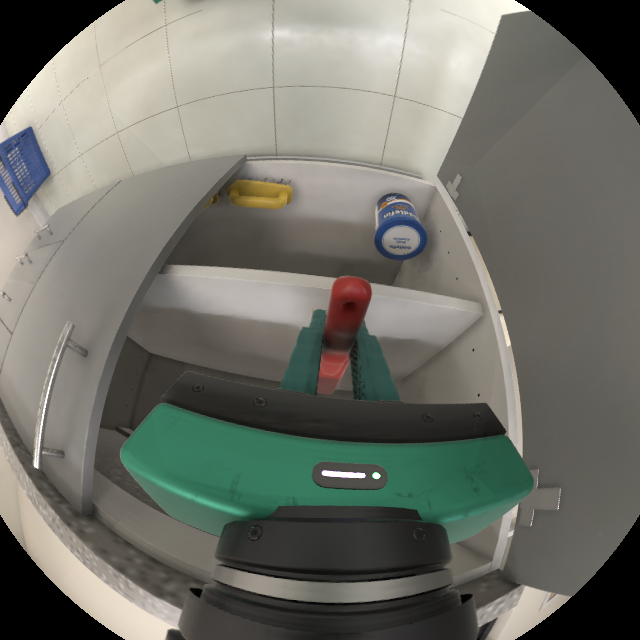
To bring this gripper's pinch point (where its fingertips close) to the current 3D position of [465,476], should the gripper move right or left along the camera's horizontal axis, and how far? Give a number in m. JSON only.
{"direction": "right", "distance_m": 0.025}

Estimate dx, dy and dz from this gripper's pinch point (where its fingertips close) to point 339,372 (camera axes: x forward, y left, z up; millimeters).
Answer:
(30, -5, -53)

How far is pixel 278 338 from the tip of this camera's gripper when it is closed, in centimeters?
20.3

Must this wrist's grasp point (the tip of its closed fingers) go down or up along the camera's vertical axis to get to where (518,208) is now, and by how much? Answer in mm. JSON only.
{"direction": "up", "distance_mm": 139}

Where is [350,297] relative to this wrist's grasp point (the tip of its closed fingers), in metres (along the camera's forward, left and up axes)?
(-0.103, 0.002, 0.014)

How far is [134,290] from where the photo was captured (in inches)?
7.99

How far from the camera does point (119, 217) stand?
28.8 cm

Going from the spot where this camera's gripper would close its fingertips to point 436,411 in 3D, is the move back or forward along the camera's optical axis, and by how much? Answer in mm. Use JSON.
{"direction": "back", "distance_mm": 136}

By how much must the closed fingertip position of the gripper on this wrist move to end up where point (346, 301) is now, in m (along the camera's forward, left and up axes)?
(-0.101, 0.003, 0.012)

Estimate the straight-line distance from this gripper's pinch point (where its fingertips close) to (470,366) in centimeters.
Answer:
21.1

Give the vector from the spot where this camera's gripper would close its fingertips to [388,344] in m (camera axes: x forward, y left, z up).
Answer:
(0.149, -0.096, -0.037)

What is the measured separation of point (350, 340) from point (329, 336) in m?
0.014

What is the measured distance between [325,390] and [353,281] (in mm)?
253

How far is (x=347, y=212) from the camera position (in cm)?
50.9

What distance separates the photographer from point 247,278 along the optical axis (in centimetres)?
25.4

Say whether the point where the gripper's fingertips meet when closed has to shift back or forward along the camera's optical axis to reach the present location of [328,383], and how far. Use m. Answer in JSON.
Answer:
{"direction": "forward", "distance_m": 0.075}

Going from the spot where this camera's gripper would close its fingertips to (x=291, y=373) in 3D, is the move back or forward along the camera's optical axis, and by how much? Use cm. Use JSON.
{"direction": "back", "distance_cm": 10.2}

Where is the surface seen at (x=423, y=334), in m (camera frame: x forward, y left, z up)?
(0.314, -0.155, -0.022)

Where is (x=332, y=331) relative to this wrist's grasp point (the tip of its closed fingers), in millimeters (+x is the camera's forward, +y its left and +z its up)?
(-74, 9, -3)
